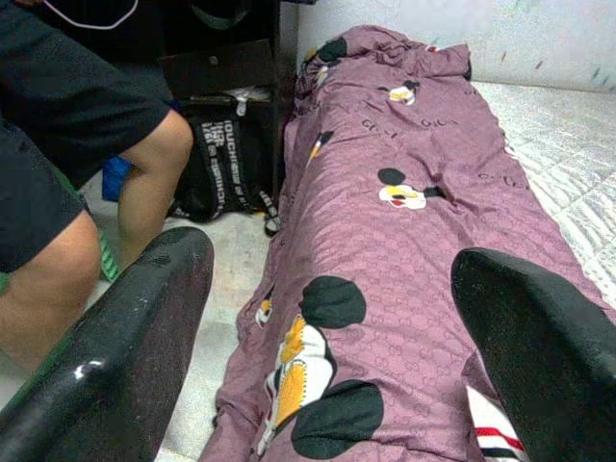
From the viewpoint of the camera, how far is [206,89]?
105.8cm

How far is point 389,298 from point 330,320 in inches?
3.45

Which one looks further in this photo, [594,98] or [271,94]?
[594,98]

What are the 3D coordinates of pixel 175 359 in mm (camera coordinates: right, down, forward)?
(-27, 25, 77)

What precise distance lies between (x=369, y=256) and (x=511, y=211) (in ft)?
0.947

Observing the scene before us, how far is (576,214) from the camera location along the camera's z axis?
75.2 centimetres

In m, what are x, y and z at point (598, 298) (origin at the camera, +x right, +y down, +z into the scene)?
(0.397, 0.094, 0.541)

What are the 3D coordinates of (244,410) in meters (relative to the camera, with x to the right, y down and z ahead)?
(-0.129, 0.350, 0.761)

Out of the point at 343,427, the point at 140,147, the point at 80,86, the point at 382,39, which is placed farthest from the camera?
the point at 382,39

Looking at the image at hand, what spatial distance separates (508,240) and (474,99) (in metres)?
0.602

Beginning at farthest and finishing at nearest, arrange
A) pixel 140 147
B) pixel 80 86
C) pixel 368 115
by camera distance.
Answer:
pixel 368 115, pixel 140 147, pixel 80 86

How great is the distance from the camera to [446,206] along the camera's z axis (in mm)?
701

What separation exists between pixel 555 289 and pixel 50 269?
0.612 m

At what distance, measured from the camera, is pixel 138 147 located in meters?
0.783

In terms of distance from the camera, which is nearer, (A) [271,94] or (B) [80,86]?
(B) [80,86]

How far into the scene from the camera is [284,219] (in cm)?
124.0

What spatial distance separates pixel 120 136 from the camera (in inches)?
29.57

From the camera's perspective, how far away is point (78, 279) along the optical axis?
1.841ft

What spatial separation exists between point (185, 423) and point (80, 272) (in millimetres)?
425

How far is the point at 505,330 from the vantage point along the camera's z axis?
80mm

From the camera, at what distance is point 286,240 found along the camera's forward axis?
2.997 feet

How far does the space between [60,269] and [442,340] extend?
0.516 m

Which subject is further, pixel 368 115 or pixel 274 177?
pixel 274 177
